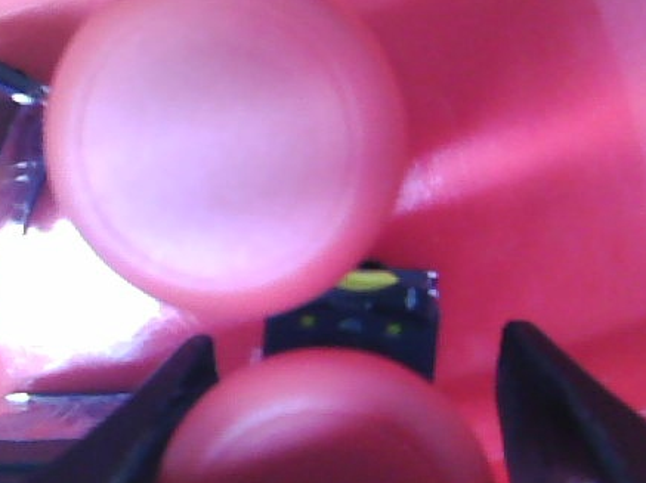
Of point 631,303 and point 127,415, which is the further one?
point 631,303

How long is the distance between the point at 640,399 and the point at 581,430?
3.10 inches

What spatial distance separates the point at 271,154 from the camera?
0.247ft

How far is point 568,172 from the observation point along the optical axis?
0.486ft

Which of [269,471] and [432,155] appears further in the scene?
[432,155]

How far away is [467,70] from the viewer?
147mm

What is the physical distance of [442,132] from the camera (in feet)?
0.491

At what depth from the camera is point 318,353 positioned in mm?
83

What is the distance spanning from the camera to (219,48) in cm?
7.5

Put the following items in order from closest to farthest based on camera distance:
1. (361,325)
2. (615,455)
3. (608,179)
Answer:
(615,455)
(361,325)
(608,179)

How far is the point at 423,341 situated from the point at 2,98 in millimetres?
84

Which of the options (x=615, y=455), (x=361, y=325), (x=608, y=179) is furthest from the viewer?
(x=608, y=179)

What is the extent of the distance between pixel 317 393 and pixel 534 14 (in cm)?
10.1

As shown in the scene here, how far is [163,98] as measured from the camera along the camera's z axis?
0.249 ft

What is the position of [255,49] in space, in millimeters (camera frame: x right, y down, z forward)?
(-7, -20, 74)

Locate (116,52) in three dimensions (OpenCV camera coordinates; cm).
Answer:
(-2.2, -2.0, 7.6)

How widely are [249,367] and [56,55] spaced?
99 millimetres

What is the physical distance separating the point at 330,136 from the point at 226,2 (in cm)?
1.8

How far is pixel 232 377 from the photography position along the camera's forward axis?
84 mm

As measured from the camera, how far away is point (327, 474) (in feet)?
0.256

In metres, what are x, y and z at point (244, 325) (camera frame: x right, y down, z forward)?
(-0.017, 0.018, 0.160)

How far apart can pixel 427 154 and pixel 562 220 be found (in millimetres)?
31

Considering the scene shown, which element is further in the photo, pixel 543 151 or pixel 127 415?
pixel 543 151
